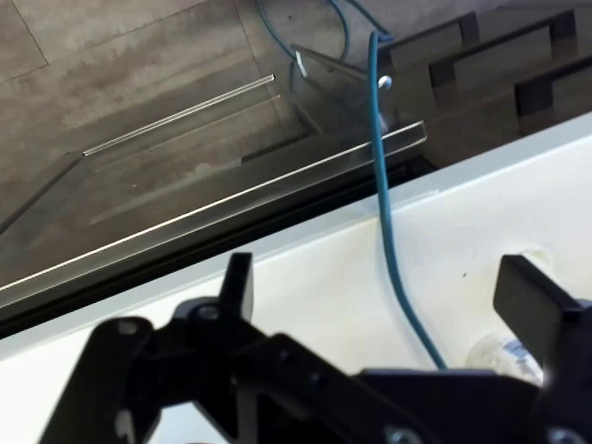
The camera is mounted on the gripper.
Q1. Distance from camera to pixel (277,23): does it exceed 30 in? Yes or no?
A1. Yes.

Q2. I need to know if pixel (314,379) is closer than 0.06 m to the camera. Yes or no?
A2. No.

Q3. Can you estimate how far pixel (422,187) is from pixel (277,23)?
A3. 845 mm.

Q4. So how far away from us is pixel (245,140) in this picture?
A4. 1097 mm.

